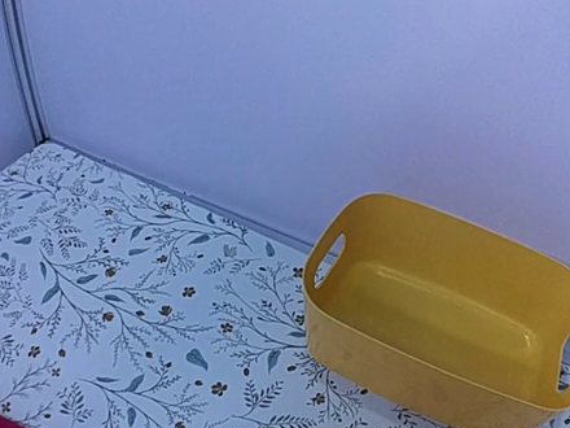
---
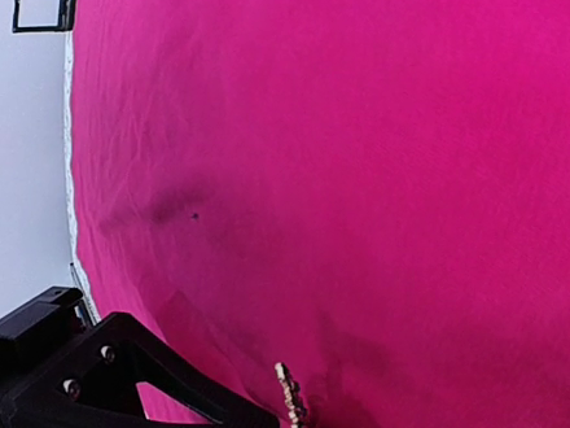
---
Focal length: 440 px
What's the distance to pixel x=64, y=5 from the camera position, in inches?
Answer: 19.2 inches
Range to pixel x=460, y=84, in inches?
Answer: 2.5 inches
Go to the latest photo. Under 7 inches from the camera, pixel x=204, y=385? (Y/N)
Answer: Y
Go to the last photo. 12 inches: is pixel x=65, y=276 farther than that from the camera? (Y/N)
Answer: Y
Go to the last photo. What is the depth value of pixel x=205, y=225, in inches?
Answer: 6.0 inches
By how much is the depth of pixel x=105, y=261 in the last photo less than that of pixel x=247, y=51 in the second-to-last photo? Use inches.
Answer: 5.9 inches
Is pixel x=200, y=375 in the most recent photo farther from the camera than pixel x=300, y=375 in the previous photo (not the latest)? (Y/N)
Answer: N
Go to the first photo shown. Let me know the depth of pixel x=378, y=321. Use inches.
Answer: 20.3 inches
